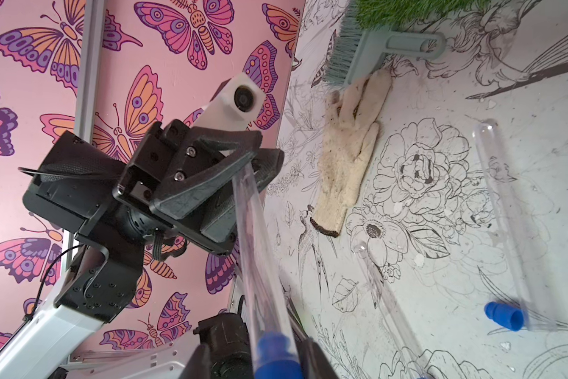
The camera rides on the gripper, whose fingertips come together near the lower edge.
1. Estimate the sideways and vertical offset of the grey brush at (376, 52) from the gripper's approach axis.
152 millimetres to the right, 78 millimetres up
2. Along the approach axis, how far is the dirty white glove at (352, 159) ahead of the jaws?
296 millimetres
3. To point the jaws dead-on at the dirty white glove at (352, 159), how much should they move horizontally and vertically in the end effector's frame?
124 millimetres to the right, 39 millimetres down
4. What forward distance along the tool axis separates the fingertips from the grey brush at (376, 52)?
344 millimetres
